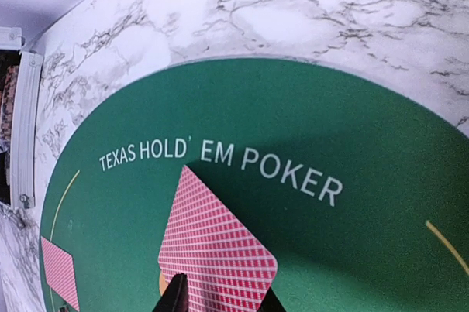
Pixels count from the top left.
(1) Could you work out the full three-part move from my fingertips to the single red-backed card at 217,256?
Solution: 0 mm to the left; 13 mm up; 3 mm forward
